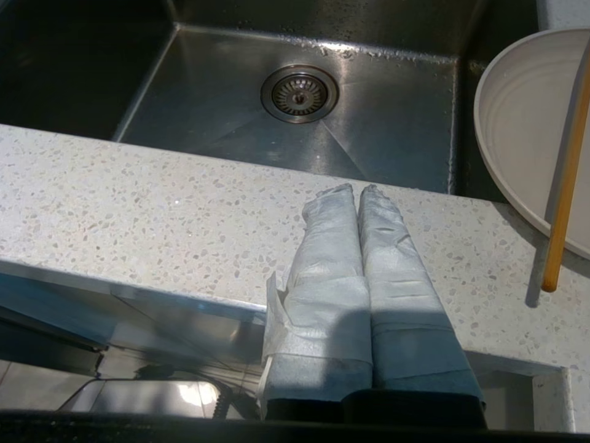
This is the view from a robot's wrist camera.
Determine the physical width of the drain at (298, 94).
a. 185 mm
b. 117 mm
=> b
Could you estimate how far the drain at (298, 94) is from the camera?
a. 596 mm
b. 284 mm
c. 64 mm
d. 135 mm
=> a
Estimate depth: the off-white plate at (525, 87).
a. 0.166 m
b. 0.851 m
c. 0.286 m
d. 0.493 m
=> c
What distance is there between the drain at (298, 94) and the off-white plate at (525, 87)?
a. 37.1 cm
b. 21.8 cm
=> a
